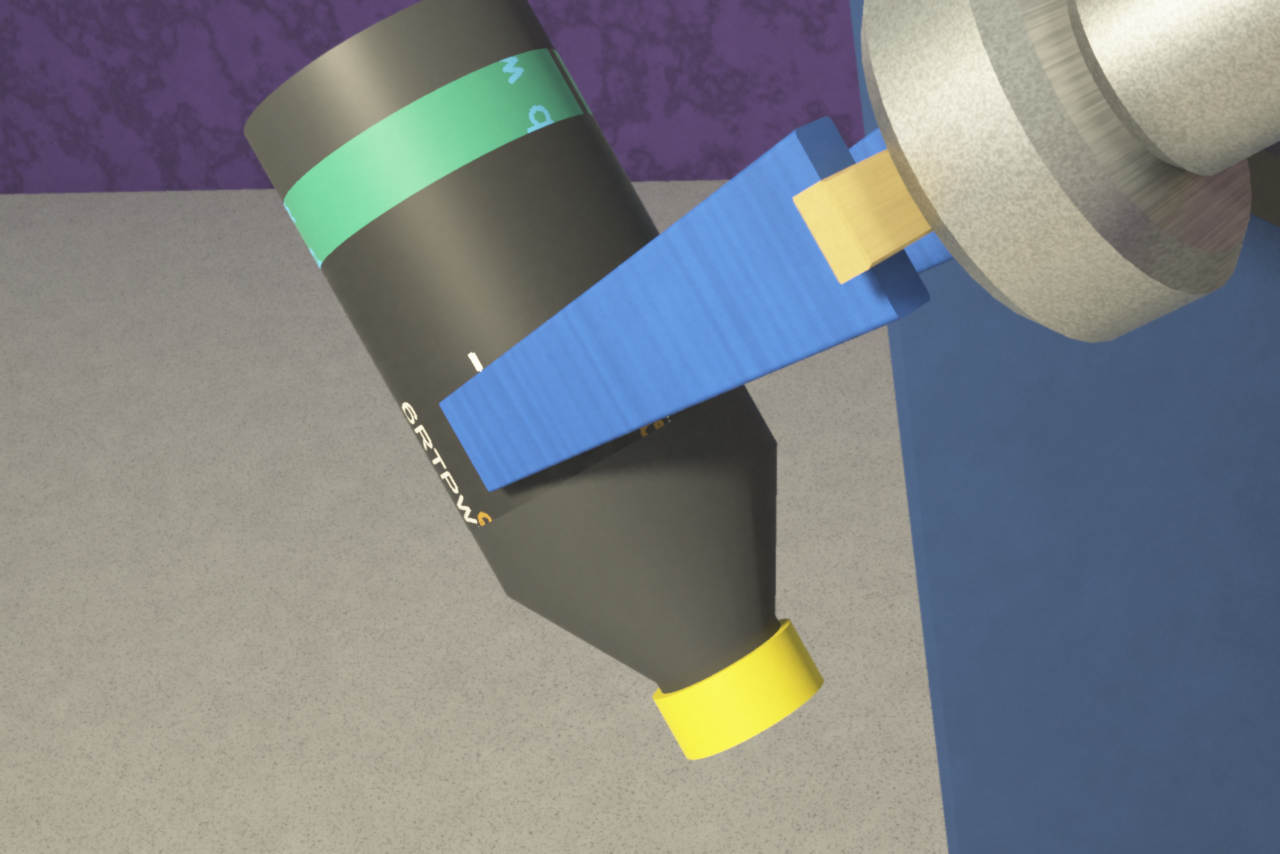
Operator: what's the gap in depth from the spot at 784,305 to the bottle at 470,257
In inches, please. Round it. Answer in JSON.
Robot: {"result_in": 2}
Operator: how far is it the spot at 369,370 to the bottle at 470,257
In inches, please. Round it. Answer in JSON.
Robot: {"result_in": 107}
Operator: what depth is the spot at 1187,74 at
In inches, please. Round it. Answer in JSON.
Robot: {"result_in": 10}
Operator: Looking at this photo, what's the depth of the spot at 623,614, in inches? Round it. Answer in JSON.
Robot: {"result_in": 14}
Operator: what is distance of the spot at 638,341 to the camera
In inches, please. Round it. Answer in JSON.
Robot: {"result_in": 12}
